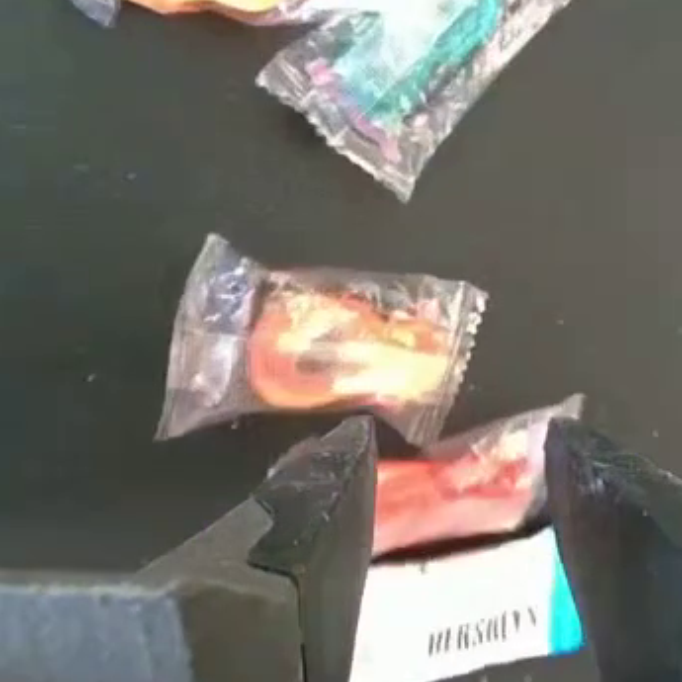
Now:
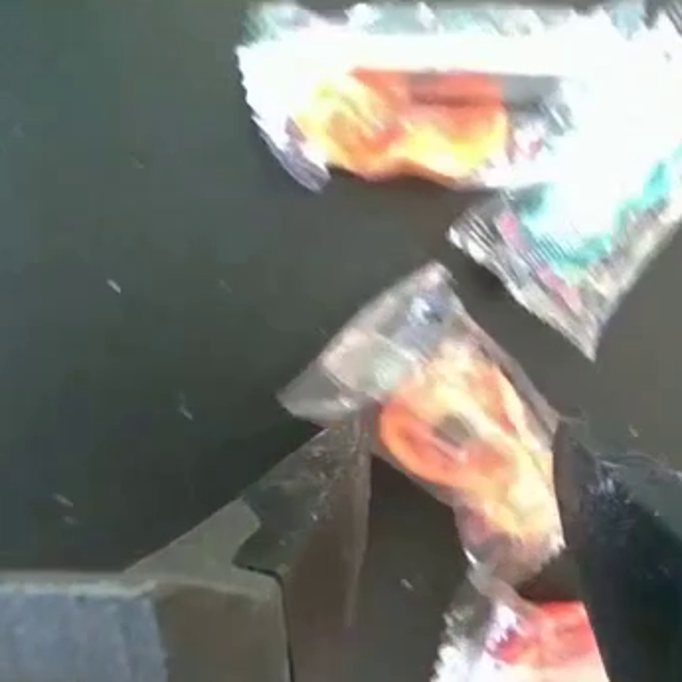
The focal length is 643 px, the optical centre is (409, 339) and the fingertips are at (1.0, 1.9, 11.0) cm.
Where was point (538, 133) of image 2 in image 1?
out of view
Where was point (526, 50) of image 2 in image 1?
out of view
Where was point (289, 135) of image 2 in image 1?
out of view
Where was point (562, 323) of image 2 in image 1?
[380, 171]
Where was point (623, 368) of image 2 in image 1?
[441, 208]
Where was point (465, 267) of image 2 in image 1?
[279, 116]
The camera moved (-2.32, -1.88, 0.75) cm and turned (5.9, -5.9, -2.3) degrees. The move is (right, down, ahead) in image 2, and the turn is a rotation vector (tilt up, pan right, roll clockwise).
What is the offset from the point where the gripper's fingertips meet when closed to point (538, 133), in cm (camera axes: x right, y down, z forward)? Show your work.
In image 1: out of view, so can't triangulate
Estimated depth ≈ 12.9 cm
Right of the camera = (x - centre x) × depth / focal length = (538 - 409) × 12.9 / 643 = 2.6 cm
Down from the camera = (y - centre y) × depth / focal length = (133 - 339) × 12.9 / 643 = -4.1 cm
Offset = (right, down, depth) - fingertips = (2.6, -4.1, 12.9) - (1.0, 1.9, 11.0) = (1.6, -6.0, 1.9) cm
Between the fingers? no
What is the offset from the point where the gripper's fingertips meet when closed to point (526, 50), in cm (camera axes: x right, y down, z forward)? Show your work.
In image 1: out of view, so can't triangulate
Estimated depth ≈ 12.9 cm
Right of the camera = (x - centre x) × depth / focal length = (526 - 409) × 12.9 / 643 = 2.3 cm
Down from the camera = (y - centre y) × depth / focal length = (50 - 339) × 12.9 / 643 = -5.8 cm
Offset = (right, down, depth) - fingertips = (2.3, -5.8, 12.9) - (1.0, 1.9, 11.0) = (1.3, -7.7, 1.9) cm
Between the fingers? no
